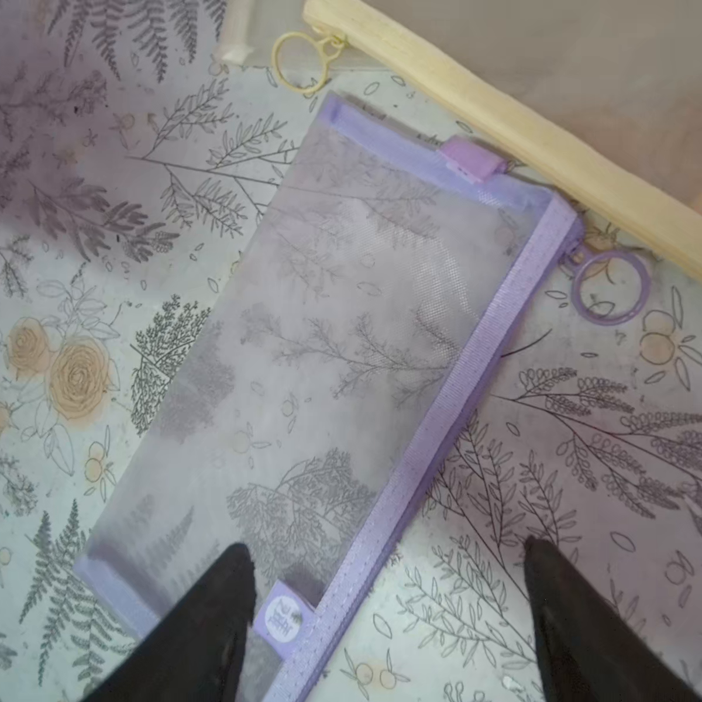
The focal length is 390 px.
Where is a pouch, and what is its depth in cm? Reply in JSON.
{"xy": [348, 364], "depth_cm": 16.5}
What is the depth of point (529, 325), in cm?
15.0
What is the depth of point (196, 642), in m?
0.069
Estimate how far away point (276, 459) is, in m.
0.169
